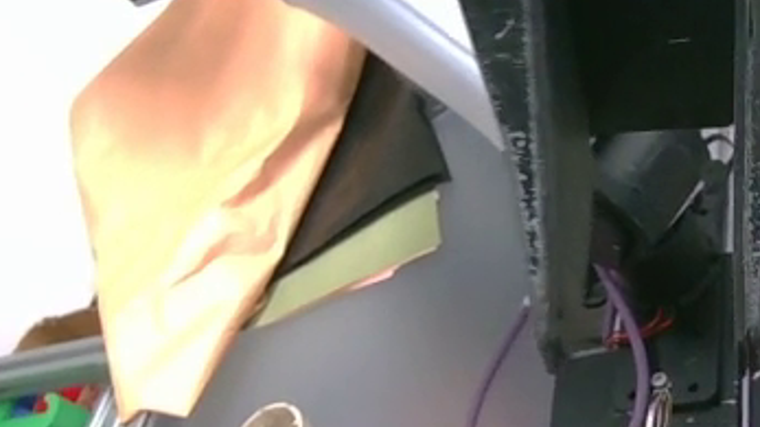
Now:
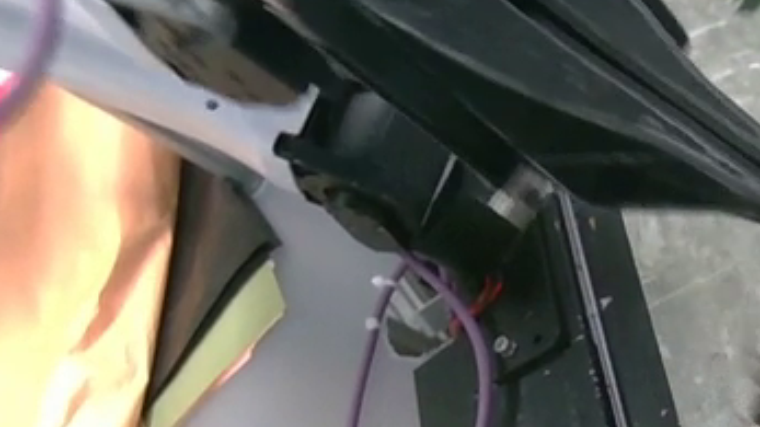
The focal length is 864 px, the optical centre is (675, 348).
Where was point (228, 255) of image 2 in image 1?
[397, 169]
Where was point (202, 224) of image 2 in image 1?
[375, 125]
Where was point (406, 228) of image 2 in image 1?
[625, 255]
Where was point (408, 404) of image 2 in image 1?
[544, 391]
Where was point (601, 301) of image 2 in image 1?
[754, 371]
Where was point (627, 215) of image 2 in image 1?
out of view
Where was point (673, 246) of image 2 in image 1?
out of view
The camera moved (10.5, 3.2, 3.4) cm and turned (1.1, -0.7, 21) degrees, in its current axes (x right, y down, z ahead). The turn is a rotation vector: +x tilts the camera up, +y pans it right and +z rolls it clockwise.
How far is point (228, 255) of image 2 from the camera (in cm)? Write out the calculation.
In image 1: (397, 169)
Lens distortion: small
With the camera's turn undone = (397, 169) rotated by (-1.1, 0.7, -21) degrees = (367, 295)
Disparity in x = 367 - 228 = 139 px
Pixels from centre = 367 - 675 = -308 px
Depth = (focal length * move right - pixels from centre * move ahead) / disparity = (864 * 10.5 - (-308) * 3.4) / 139 = (9072 - (-1047.2)) / 139 = 10119.2 / 139 = 72.8 cm
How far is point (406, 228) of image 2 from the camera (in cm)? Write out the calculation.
In image 1: (625, 255)
Lens distortion: small
With the camera's turn undone = (625, 255) rotated by (-1.1, 0.7, -21) degrees = (609, 294)
Disparity in x = 609 - 406 = 203 px
Pixels from centre = 609 - 675 = -66 px
Depth = (focal length * move right - pixels from centre * move ahead) / disparity = (864 * 10.5 - (-66) * 3.4) / 203 = (9072 - (-224.4)) / 203 = 9296.4 / 203 = 45.8 cm
